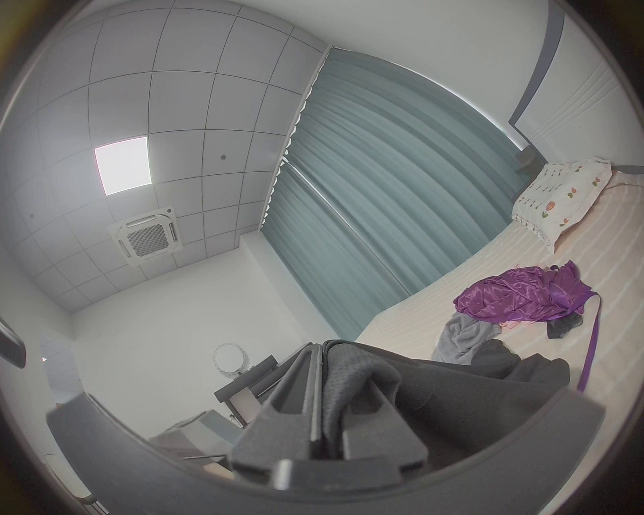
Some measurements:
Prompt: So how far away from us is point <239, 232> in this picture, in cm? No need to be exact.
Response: 316

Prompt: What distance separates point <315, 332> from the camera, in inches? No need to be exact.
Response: 109

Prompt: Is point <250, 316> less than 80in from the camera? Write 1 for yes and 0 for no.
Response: 0

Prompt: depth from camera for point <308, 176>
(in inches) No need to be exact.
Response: 87

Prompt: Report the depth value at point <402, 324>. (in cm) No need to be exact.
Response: 104

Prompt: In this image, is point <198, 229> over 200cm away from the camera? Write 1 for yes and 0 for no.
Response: 1

